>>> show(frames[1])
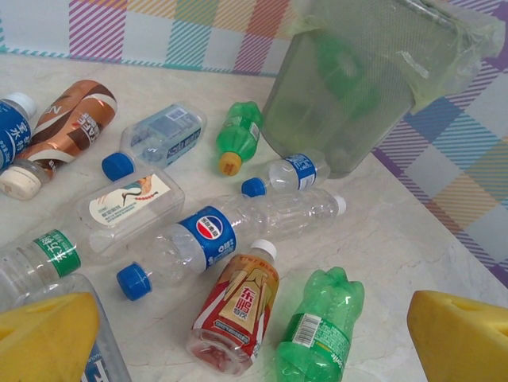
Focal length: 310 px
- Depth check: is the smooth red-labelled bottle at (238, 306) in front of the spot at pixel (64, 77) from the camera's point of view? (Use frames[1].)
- Yes.
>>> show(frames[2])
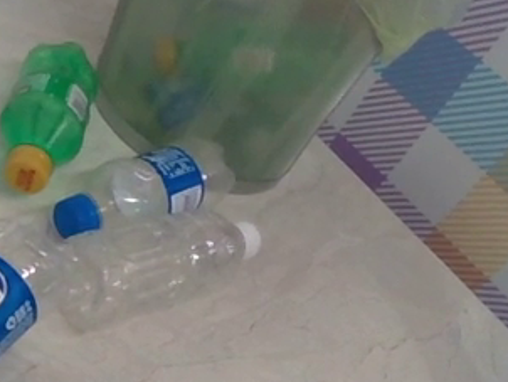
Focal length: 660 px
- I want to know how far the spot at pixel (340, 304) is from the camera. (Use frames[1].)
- 0.302 metres.
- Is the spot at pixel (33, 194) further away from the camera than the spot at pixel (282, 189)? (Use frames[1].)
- No.
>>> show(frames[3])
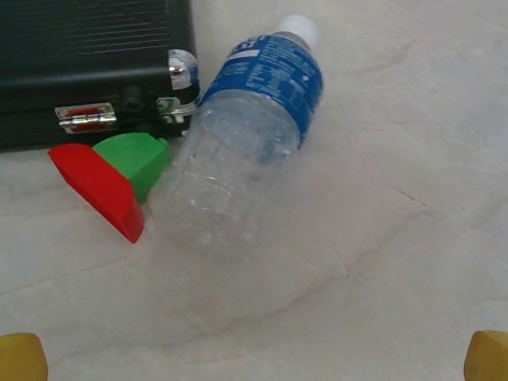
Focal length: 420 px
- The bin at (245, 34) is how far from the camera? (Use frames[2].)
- 0.507 metres.
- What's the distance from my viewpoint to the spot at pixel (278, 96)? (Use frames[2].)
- 0.542 metres.
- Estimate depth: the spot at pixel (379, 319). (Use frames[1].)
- 0.388 metres.
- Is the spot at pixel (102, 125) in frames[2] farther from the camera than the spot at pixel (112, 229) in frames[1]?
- Yes.
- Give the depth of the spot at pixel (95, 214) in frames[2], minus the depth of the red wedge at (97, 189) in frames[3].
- 0.218 metres.
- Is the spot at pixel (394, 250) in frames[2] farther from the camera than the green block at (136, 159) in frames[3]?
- Yes.
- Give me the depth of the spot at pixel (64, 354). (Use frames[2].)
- 0.390 metres.
